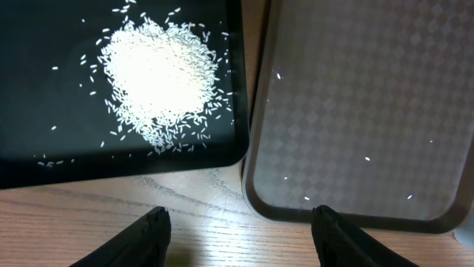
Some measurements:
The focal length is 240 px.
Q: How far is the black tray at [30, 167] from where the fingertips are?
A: About 26.1 cm.
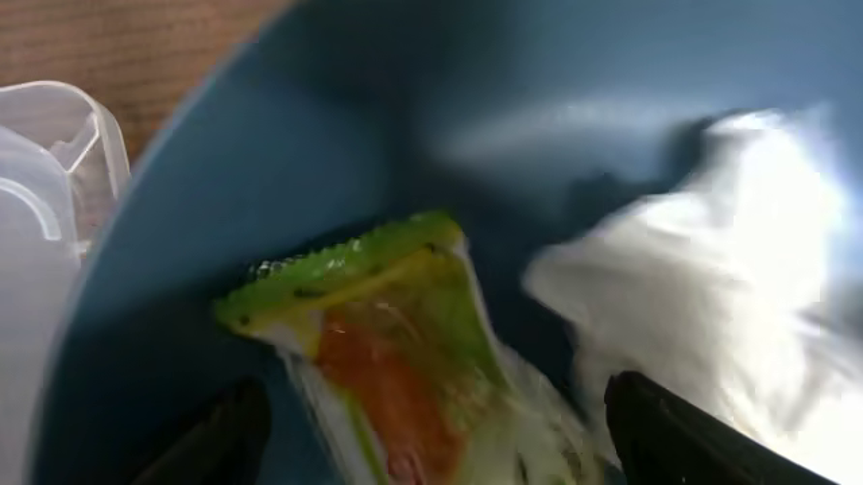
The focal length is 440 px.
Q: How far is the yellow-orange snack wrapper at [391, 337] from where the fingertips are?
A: About 1.6 cm.
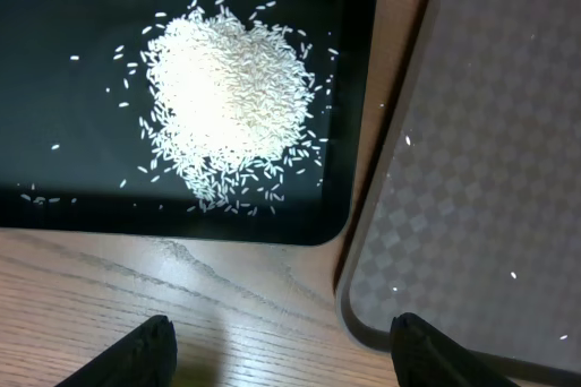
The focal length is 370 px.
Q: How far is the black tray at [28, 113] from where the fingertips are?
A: About 23.8 cm.
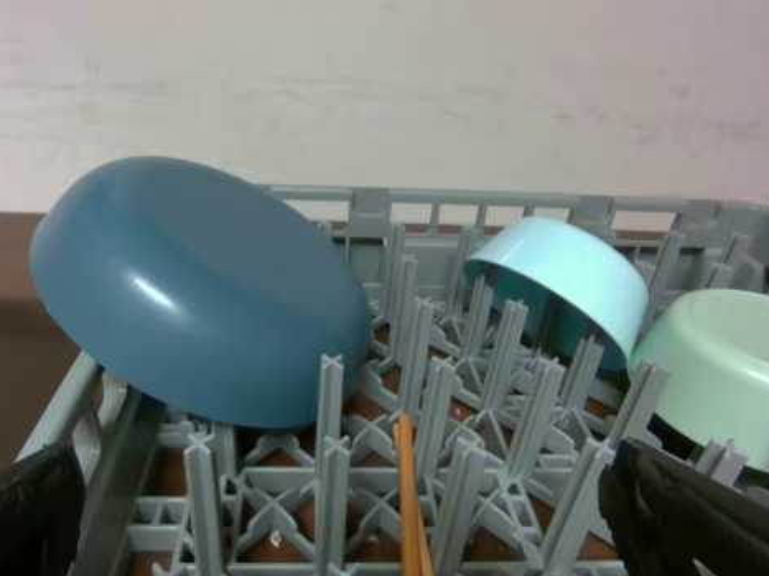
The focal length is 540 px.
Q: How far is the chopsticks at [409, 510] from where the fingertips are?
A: About 17.6 cm.
